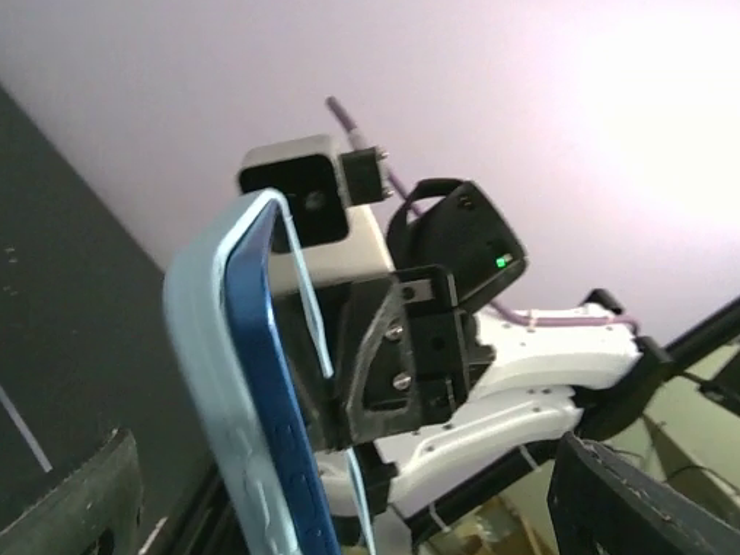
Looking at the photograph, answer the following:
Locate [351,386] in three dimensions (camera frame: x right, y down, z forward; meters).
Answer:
(-0.006, 0.035, 0.183)

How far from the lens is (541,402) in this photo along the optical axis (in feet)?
1.69

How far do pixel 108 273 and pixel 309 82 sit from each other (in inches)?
13.55

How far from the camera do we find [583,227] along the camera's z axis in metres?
0.75

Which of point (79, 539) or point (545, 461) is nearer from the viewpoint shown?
point (79, 539)

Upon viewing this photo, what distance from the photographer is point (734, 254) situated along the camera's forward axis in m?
0.75

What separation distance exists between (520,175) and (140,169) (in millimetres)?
507

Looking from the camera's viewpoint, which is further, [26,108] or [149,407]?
[26,108]

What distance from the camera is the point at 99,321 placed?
0.54 metres

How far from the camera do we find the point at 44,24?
2.394ft

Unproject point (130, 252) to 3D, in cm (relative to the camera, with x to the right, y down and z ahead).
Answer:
(-29.2, -3.0, 68.2)

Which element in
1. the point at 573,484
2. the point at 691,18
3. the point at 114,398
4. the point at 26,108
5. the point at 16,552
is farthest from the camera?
the point at 26,108

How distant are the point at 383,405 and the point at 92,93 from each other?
2.322 ft

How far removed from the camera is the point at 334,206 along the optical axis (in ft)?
0.79

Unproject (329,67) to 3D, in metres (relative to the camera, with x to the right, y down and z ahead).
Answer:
(-0.052, -0.268, 0.726)

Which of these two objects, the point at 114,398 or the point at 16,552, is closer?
the point at 16,552

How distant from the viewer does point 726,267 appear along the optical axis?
753mm

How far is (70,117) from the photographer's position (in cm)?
75.2

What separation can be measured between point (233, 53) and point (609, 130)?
0.49 meters

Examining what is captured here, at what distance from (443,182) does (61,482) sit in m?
0.29

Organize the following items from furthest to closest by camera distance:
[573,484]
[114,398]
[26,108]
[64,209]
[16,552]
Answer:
1. [26,108]
2. [64,209]
3. [114,398]
4. [573,484]
5. [16,552]

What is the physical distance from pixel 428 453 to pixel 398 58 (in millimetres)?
484

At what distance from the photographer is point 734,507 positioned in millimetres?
749
